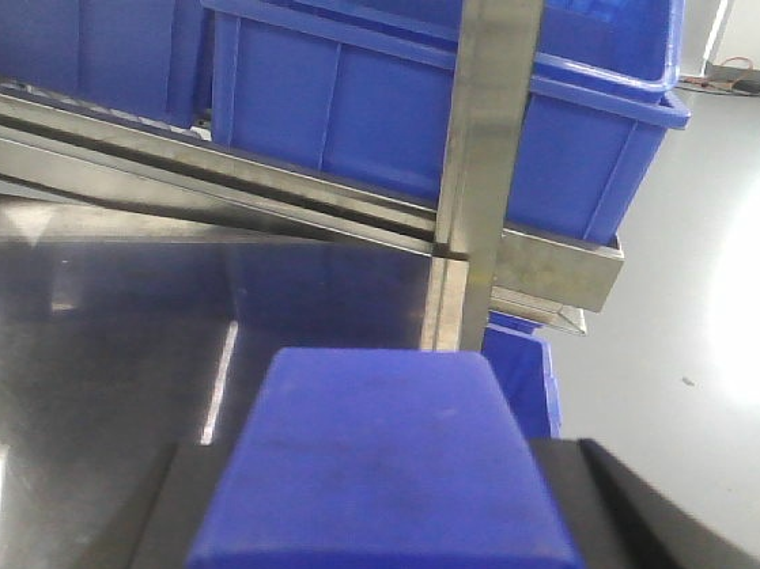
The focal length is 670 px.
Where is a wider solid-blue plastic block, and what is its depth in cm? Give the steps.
Position in the image: (382, 516)
Endpoints: (214, 500), (551, 500)
Size in the image = 551 - 214 = 337 px
Real size: about 3.9 cm
Depth = focal length * real size / size in the image = 670 * 3.9 / 337 = 7.8 cm
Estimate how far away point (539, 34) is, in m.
0.54
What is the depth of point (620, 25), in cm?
84.0
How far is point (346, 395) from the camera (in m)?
0.10
